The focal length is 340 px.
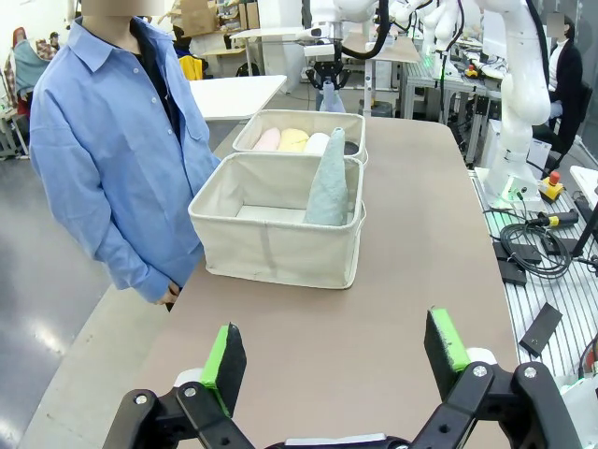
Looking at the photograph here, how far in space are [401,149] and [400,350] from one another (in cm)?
65.0

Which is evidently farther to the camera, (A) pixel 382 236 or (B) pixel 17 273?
(B) pixel 17 273

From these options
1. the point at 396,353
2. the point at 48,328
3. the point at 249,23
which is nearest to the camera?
the point at 396,353

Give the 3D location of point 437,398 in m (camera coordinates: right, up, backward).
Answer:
(0.202, -0.244, -0.419)

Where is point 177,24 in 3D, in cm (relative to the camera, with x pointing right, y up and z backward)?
(-173.4, 294.9, -407.1)

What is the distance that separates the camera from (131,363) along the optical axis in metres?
1.408

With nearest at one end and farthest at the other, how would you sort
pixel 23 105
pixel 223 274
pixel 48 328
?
pixel 223 274, pixel 48 328, pixel 23 105

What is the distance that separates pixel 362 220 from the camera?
560mm

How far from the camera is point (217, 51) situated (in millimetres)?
3928

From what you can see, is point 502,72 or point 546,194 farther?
point 502,72

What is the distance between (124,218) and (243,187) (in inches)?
11.18

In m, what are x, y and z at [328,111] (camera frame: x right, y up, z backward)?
(0.086, 0.329, -0.912)

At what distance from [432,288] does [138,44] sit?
79.7cm

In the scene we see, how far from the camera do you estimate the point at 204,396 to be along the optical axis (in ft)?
0.297

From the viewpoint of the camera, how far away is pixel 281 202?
753 millimetres

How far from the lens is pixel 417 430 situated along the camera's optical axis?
0.387 metres

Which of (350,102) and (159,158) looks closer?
(159,158)

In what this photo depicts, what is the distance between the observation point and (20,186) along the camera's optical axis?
2.874 meters

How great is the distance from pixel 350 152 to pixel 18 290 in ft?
7.830

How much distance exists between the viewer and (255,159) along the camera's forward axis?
694 millimetres

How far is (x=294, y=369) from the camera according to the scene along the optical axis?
0.475 meters

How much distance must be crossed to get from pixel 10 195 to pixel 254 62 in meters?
3.404

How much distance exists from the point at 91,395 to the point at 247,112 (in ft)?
4.819
